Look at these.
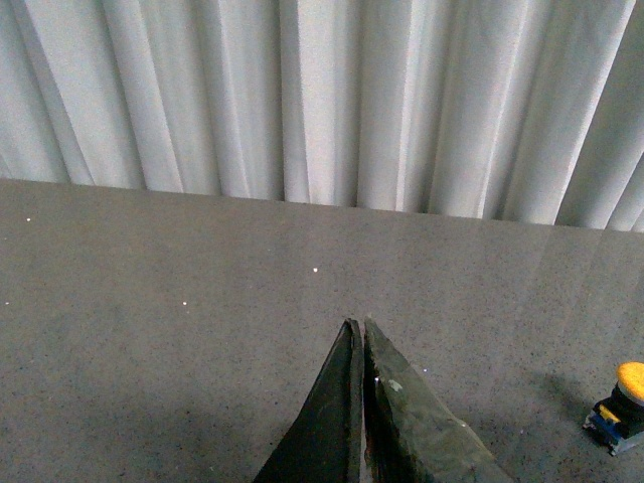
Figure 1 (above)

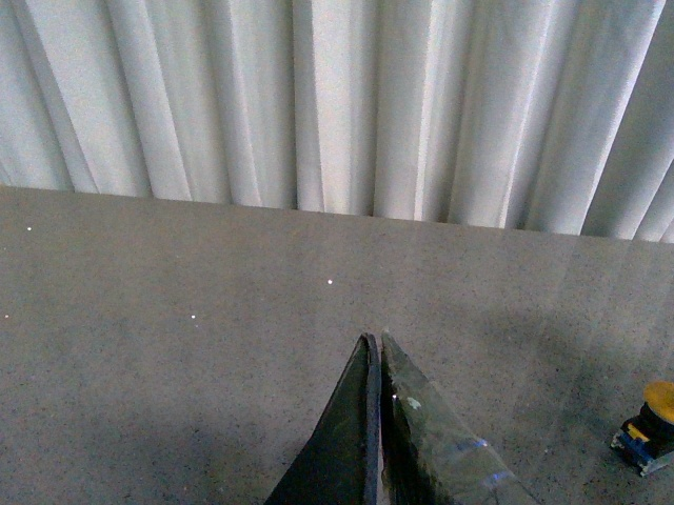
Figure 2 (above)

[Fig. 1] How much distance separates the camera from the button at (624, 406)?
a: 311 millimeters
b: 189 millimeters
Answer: a
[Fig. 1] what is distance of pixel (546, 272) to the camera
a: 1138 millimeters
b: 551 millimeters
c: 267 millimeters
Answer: b
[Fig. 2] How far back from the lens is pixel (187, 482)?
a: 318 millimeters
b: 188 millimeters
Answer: a
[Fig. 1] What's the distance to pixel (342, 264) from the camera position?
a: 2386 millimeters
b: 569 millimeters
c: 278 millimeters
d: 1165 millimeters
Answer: b
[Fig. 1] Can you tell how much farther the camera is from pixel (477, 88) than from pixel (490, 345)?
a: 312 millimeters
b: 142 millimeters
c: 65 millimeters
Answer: b
